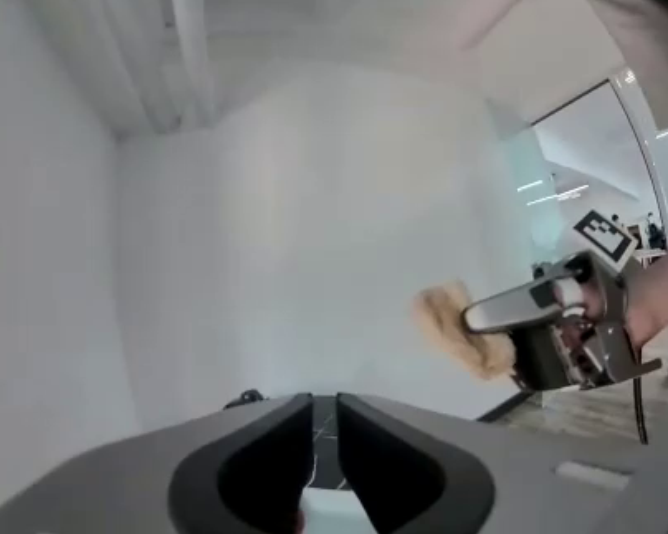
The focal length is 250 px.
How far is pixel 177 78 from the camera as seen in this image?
0.781 m

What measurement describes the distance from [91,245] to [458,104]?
7.158ft

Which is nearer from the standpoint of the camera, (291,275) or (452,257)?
(291,275)

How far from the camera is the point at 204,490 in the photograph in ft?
0.133

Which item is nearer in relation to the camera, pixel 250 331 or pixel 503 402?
pixel 250 331

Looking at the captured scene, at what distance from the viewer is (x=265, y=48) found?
1070mm

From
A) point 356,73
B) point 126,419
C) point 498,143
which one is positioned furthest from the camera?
point 498,143

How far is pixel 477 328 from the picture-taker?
0.176 metres

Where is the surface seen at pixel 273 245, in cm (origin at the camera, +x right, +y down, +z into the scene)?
(-25.6, -9.2, 103.8)

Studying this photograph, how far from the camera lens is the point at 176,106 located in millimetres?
906

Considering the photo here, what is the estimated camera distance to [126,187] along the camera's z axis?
0.882m

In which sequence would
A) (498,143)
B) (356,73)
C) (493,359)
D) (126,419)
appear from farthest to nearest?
(498,143), (356,73), (126,419), (493,359)

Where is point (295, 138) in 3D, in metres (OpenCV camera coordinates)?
(-0.182, -0.621, 1.112)

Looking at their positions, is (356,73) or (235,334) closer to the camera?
(235,334)

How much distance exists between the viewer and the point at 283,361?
990mm

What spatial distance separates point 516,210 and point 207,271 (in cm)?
187.6

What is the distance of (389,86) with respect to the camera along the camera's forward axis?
1.303 m

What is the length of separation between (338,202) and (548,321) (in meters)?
1.034

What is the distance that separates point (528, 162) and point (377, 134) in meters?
1.349

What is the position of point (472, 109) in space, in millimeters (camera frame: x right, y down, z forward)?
(993, -1122, 1497)

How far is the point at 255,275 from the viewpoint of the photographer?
1.009m

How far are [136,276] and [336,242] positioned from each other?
2.868ft

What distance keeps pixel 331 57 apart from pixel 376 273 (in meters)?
1.265
